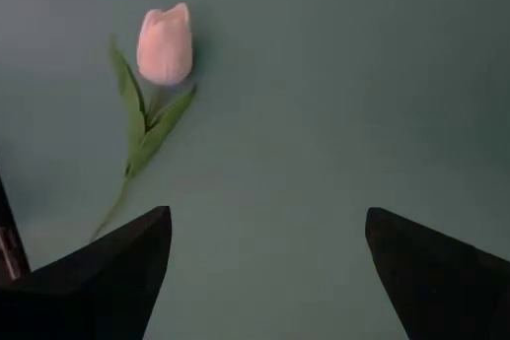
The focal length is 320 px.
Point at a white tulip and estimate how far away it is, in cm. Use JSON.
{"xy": [165, 44], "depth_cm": 18.0}
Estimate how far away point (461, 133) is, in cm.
13.8
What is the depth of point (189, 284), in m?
0.28
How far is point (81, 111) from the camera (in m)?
0.32
